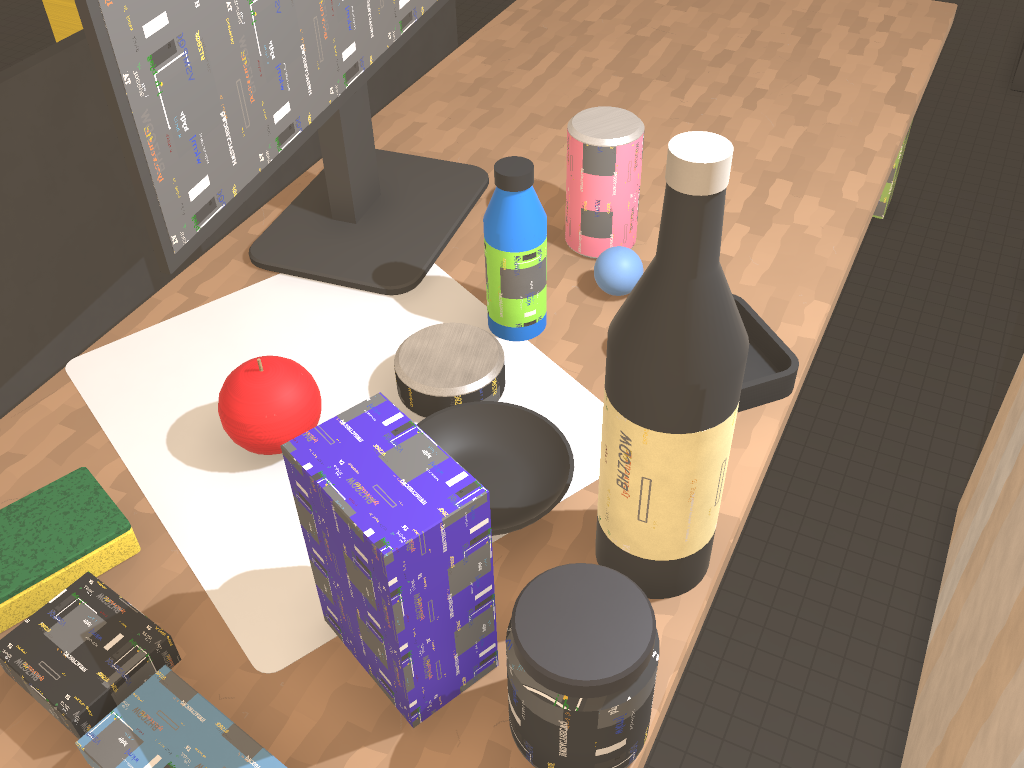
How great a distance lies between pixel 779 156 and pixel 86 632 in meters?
0.80

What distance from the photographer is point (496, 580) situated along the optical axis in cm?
65.1

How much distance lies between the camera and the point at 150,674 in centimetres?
59.2

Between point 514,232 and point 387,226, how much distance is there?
0.729 feet

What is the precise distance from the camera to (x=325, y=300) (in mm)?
875

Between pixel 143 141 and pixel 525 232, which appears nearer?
pixel 143 141

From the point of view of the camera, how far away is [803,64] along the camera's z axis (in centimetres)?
120.1

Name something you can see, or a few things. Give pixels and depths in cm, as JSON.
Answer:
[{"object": "jar", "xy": [581, 668], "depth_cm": 48.7}, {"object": "box", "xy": [85, 653], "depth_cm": 58.4}]

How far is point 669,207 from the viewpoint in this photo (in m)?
0.48

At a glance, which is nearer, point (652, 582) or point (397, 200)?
point (652, 582)

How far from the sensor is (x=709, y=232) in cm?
47.8

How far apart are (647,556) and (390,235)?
44.8cm

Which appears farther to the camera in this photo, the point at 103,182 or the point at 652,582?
the point at 103,182

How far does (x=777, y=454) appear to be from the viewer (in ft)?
6.45

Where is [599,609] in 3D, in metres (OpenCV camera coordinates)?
(0.045, 0.116, 0.512)

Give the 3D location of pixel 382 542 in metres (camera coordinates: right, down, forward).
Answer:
(-0.061, 0.075, 0.473)

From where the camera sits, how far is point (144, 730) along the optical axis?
1.807 feet
